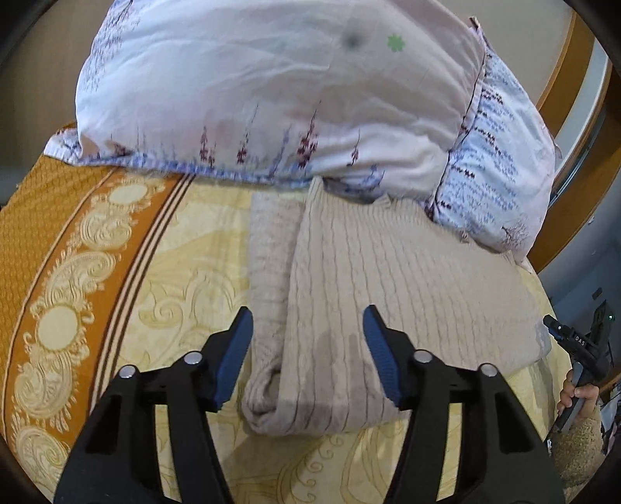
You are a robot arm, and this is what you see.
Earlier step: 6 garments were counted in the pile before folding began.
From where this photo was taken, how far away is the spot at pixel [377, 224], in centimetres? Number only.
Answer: 26.3
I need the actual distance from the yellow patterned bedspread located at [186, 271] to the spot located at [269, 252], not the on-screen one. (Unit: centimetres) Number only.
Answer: 6.6
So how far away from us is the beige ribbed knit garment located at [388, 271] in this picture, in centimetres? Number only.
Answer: 20.6
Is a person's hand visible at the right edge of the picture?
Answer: Yes, a hand can be seen at the right edge.
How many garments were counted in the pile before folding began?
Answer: 6 garments
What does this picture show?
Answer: A beige ribbed piece of clothing lies partly folded on a yellow and orange patterned bed sheet in front of white floral pillows, with black gripper fingers in the foreground.
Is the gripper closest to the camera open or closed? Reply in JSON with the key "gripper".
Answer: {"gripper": "open"}
